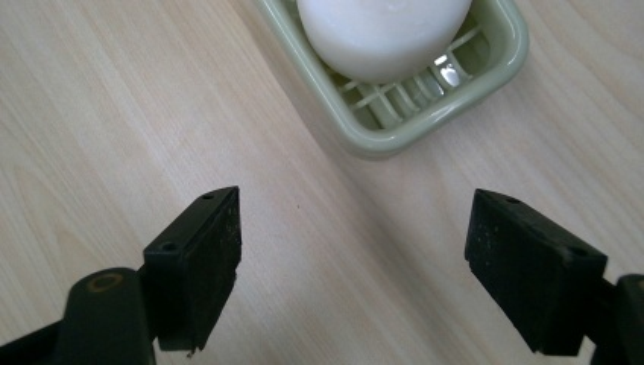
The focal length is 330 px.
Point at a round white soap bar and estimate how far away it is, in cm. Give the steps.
Location: (378, 40)
Edges: (310, 41), (450, 41)
Size in the image = 450 - 310 = 140 px
Physical size ~ 5.1 cm
Depth = focal length * physical size / size in the image = 330 * 5.1 / 140 = 12.0 cm
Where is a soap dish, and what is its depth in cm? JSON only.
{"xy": [385, 114], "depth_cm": 16.1}
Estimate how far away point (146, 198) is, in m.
0.179
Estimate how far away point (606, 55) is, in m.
0.158
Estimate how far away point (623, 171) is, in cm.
15.9
